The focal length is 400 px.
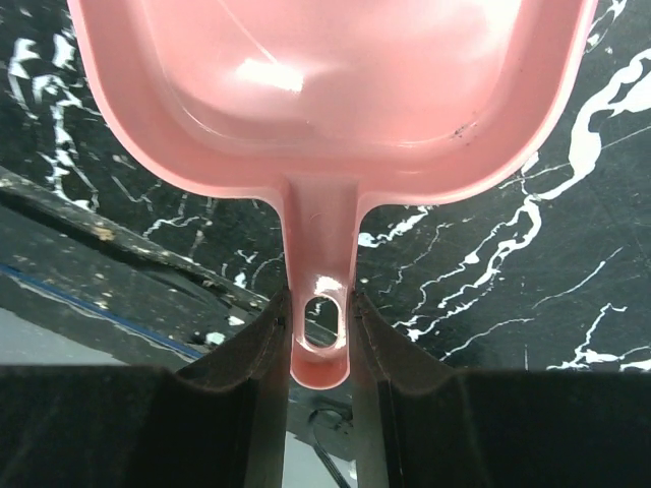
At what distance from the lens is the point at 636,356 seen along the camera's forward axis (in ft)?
0.766

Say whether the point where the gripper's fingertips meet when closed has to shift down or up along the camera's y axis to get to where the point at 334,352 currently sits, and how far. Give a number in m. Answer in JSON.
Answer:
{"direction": "down", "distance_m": 0.021}

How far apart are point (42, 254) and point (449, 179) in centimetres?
27.4

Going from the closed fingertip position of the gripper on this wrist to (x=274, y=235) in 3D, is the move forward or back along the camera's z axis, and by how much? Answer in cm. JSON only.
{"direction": "forward", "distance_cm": 7.0}

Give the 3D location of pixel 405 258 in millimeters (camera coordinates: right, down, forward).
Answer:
(43, 6, 215)

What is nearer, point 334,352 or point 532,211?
point 334,352

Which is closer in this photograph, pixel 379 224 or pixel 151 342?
pixel 379 224

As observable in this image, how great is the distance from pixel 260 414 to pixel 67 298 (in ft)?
0.936

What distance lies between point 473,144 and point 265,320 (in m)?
0.092

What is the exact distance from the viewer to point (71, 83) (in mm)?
180

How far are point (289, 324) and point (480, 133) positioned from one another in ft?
0.302

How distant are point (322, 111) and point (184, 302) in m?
0.187

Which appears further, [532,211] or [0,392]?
[532,211]

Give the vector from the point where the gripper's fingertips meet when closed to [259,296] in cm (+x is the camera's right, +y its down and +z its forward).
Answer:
(-4.1, 1.1, 10.5)

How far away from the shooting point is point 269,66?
0.140 metres

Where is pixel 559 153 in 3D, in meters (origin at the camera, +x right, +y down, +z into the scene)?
(0.097, -0.040, 0.164)

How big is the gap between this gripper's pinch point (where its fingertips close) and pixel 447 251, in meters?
0.088

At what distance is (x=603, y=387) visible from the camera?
0.109ft

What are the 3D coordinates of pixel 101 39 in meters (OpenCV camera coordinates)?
(-0.065, -0.061, 0.114)

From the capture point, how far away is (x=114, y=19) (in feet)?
0.389

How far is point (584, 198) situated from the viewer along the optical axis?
0.575 ft

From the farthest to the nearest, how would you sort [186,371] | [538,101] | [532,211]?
[532,211] → [538,101] → [186,371]

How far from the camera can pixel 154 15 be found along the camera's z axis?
12.8cm

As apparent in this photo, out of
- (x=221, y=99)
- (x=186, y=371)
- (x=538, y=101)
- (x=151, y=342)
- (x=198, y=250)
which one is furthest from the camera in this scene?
(x=151, y=342)

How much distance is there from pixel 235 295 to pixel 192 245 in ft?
0.167

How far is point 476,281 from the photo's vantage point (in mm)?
216

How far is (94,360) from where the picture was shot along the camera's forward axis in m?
0.345
